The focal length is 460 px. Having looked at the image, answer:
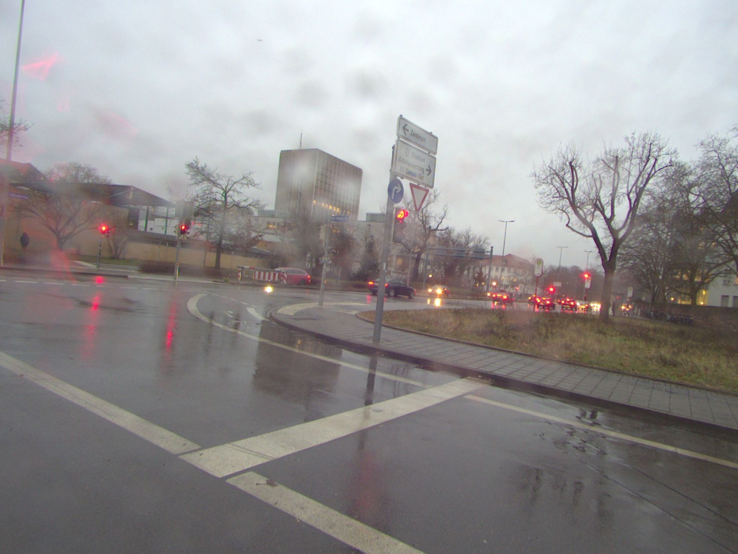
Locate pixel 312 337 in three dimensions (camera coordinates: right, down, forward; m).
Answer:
(-1.39, 1.45, 11.45)

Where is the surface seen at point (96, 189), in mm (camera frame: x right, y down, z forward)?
(-22643, -7015, 39657)

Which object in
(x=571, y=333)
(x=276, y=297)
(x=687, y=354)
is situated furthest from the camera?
(x=276, y=297)

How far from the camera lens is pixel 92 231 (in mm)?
52720

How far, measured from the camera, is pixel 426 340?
11954 mm

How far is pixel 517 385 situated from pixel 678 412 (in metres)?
2.55

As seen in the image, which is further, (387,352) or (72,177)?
(72,177)

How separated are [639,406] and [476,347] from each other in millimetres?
4620

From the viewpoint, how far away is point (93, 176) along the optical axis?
40.6 m

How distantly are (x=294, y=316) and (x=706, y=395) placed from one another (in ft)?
35.2

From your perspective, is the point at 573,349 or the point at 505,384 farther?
the point at 573,349

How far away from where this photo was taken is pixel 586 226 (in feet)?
77.6

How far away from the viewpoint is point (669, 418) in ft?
22.3

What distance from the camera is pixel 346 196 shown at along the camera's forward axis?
440 inches

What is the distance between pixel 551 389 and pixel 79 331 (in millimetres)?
8407

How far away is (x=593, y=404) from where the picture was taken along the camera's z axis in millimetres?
7399

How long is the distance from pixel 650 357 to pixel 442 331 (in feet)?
17.8

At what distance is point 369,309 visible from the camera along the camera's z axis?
1853 cm

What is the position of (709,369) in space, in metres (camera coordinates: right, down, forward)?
(8.13, 2.12, 10.34)

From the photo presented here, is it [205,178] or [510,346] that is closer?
[510,346]

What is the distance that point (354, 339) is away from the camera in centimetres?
1097

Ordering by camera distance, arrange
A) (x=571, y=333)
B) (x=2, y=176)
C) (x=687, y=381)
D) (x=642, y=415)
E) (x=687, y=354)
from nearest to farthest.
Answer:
(x=642, y=415), (x=687, y=381), (x=2, y=176), (x=687, y=354), (x=571, y=333)

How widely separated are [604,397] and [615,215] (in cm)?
2038
